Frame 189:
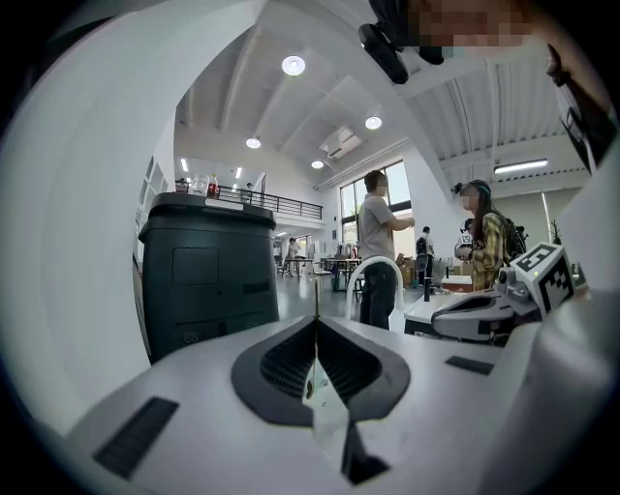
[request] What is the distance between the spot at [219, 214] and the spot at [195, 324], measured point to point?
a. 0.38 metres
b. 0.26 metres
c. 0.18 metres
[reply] a
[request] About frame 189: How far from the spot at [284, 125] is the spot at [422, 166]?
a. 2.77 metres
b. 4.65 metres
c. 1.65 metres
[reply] b
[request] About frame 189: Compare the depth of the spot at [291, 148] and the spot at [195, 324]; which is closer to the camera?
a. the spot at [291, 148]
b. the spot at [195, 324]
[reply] b
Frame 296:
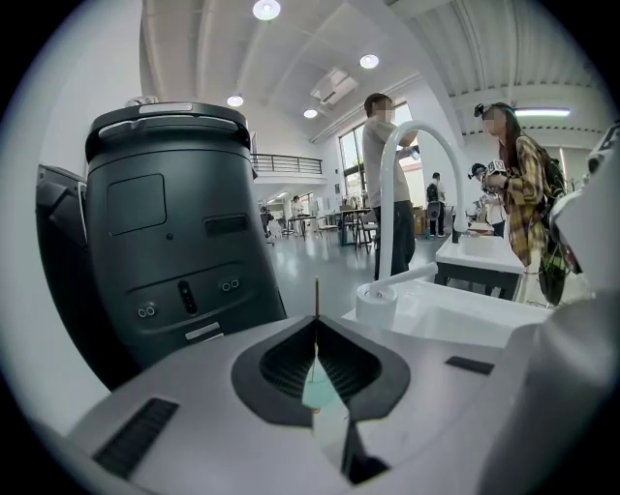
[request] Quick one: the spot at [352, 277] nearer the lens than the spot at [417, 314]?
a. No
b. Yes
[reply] a
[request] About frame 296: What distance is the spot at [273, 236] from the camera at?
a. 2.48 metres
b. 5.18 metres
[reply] b
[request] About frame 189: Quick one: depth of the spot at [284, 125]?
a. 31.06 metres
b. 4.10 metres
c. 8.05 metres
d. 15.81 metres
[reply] b
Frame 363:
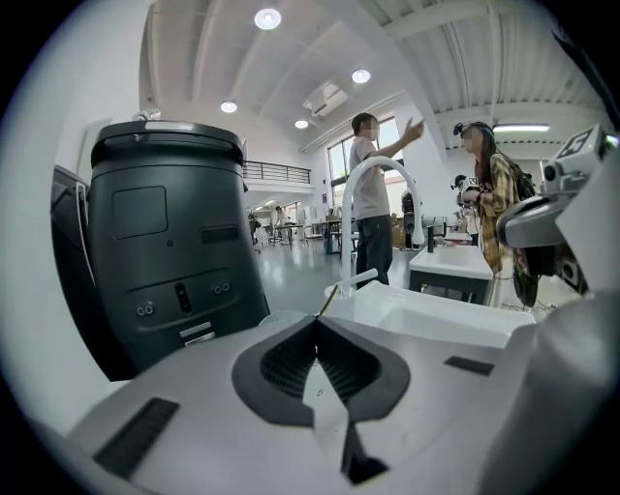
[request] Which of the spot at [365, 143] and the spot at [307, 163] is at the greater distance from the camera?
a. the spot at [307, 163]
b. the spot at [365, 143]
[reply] a
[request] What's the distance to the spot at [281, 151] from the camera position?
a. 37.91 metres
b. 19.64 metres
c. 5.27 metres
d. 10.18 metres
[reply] c
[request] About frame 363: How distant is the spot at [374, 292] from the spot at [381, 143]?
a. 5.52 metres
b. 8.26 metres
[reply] a
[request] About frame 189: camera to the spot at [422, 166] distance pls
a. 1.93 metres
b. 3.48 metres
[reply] b
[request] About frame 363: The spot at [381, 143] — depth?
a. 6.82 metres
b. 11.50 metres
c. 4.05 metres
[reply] c
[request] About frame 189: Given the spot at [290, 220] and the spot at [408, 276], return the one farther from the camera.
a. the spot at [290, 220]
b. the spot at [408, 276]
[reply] a
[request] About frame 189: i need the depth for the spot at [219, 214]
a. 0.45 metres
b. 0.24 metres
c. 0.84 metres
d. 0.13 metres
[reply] a
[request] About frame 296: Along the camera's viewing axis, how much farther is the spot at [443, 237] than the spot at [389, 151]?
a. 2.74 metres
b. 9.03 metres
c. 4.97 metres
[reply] a
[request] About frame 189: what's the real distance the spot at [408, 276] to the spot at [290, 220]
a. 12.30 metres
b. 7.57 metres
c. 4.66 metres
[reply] c
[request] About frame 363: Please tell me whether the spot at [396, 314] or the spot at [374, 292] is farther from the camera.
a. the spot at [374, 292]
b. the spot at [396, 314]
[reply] a
